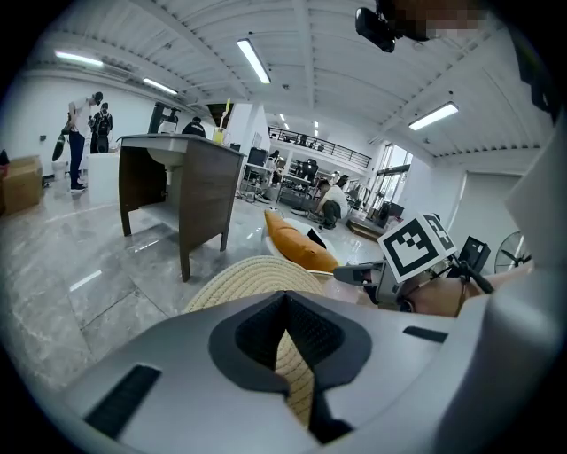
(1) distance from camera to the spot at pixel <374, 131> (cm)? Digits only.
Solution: 255.5
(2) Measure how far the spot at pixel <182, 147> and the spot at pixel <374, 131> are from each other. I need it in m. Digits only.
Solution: 4.009
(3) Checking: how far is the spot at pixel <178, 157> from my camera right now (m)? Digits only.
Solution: 0.569
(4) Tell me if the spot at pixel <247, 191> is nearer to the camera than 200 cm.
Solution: No.
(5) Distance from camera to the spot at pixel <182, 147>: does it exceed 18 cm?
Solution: Yes.
